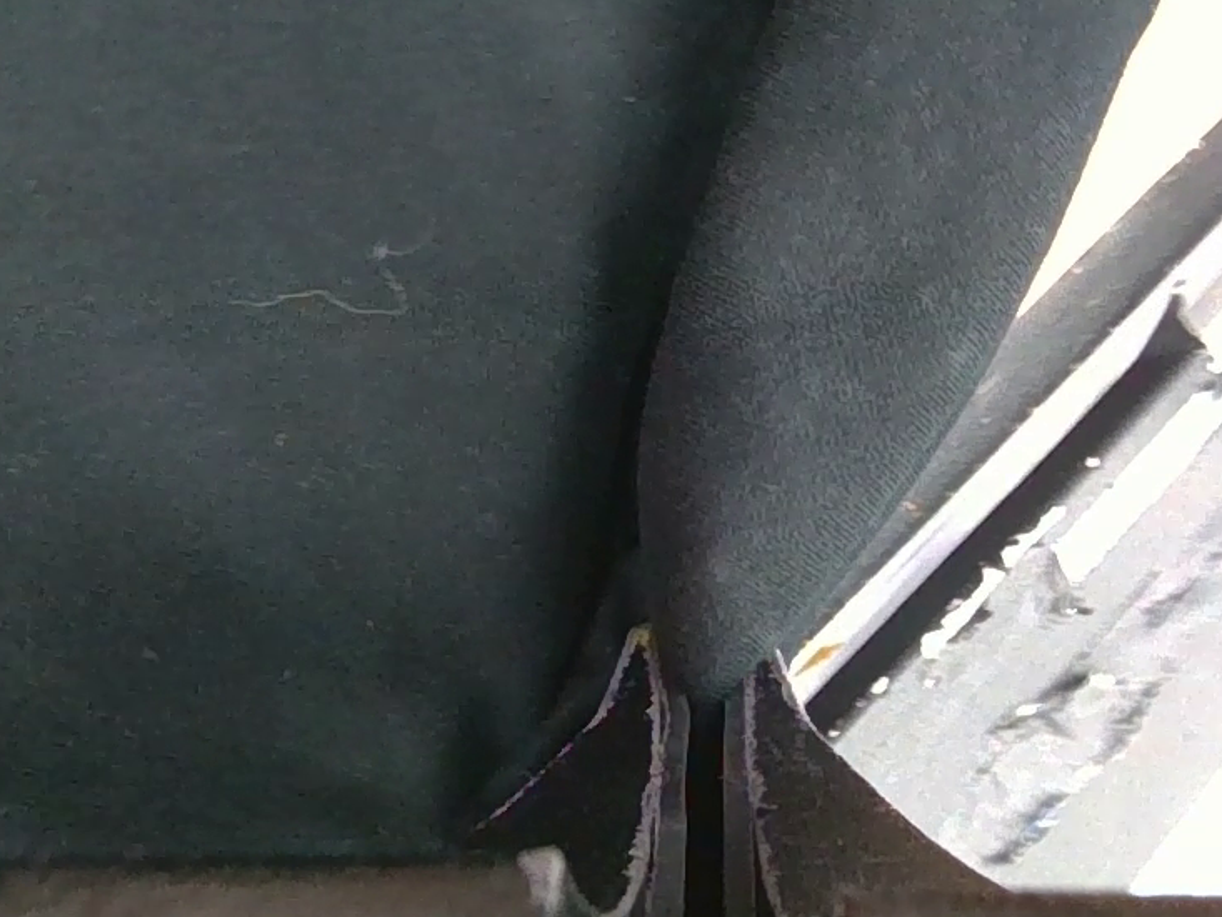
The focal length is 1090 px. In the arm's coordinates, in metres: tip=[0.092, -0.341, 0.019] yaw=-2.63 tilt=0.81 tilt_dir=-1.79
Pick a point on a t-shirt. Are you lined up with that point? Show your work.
T-shirt: pixel (134, 289)
Where the gripper would land, going straight down: (666, 636)
Offset right in the picture ≈ -0.062 m
Offset up in the picture ≈ 0.053 m
Picture right, in the arm's axes = (cos(yaw), sin(yaw)) = (cos(-2.63), sin(-2.63)) = (-0.872, -0.490)
Picture up, in the arm's axes = (-sin(yaw), cos(yaw)) = (0.490, -0.872)
Move = offset right × picture right + offset up × picture up = -0.062 × (-0.872, -0.490) + 0.053 × (0.490, -0.872) = (0.080, -0.016) m
Goal = tip + move = (0.092, -0.341) + (0.080, -0.016) = (0.172, -0.357) m
Length of the move = √(0.080² + (-0.016)²) = 0.082 m
Lined up (within 0.02 m)? 0.082 ≥ 0.02, so no
